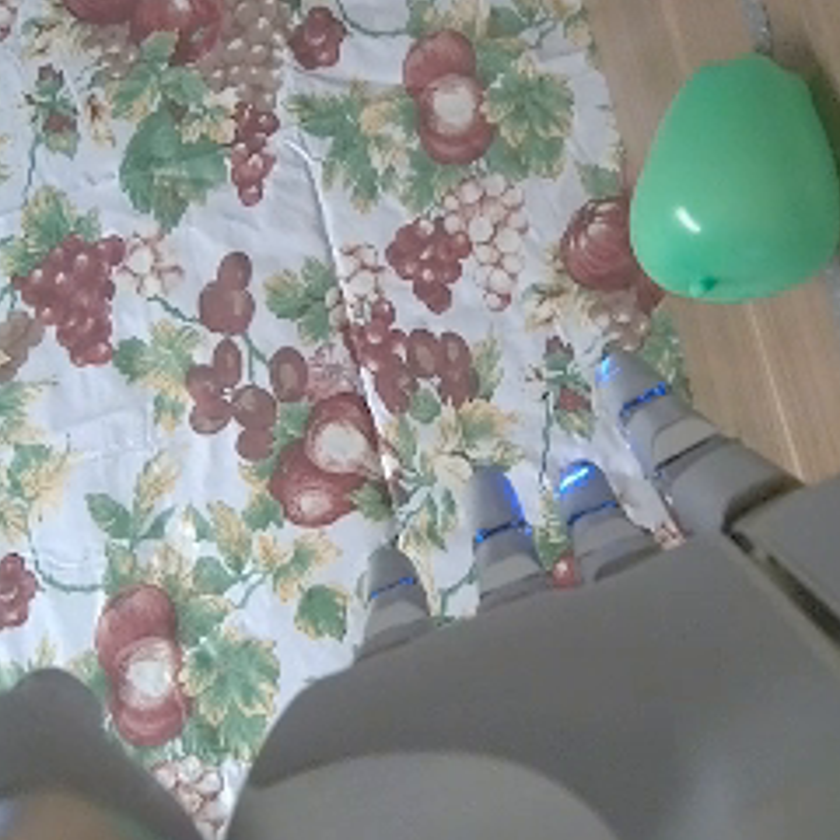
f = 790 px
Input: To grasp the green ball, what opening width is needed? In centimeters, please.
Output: 6.2 centimeters
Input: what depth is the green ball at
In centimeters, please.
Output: 24.4 centimeters
